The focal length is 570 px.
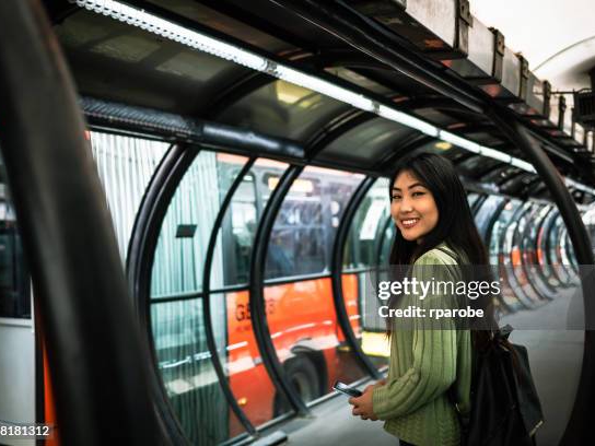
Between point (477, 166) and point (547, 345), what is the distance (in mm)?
3120

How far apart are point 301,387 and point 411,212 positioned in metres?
5.81

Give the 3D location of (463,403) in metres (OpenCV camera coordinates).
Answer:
(0.54, 0.58, 1.83)

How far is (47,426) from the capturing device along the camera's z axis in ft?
13.2

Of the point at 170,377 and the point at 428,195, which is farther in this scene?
the point at 170,377

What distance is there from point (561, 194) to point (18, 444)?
472 cm

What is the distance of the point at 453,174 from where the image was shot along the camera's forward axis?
79.7 inches

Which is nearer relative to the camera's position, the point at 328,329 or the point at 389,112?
the point at 389,112

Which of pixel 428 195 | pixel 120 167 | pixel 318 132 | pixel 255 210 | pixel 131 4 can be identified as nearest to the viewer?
pixel 428 195

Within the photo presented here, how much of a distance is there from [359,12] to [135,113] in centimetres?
180

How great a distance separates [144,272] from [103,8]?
2.53 m

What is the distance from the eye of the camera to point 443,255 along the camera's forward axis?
183cm

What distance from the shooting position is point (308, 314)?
7.44 m

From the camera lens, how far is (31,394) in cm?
415

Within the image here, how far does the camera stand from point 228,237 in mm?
6194

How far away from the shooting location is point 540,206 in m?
18.1

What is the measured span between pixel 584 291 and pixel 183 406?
357cm

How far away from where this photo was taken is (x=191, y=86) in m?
4.07

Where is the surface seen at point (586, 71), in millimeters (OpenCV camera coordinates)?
(3098, -1622, 6060)

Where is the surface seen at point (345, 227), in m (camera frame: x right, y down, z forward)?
(0.65, 0.07, 7.74)

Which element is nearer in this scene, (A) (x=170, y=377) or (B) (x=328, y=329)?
(A) (x=170, y=377)

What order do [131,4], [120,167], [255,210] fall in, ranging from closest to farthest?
[131,4], [120,167], [255,210]

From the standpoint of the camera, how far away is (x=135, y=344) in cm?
69
